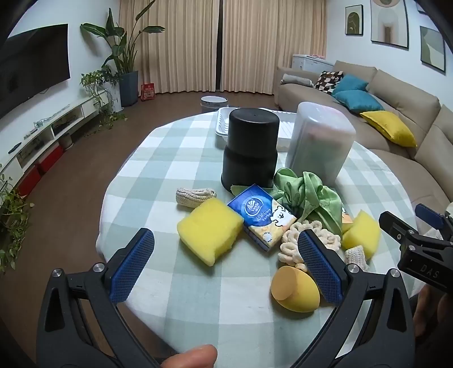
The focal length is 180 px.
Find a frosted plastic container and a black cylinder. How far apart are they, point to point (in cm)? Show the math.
Frosted plastic container: pixel (320, 144), depth ≈ 22.1 cm
Black cylinder: pixel (250, 147), depth ≈ 21.5 cm
Difference in the image plane ≈ 10.4 cm
Depth difference = 22.1 − 21.5 = 0.6 cm
Total distance = √(difference in the image plane² + depth difference²) = √(10.4² + 0.6²) = 10.4 cm
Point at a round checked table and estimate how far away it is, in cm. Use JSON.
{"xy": [175, 170], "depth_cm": 30.4}
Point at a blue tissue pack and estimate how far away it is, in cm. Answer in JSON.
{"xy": [262, 216], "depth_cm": 19.4}
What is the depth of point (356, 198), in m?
0.257
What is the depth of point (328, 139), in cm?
21.0
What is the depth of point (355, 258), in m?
0.149
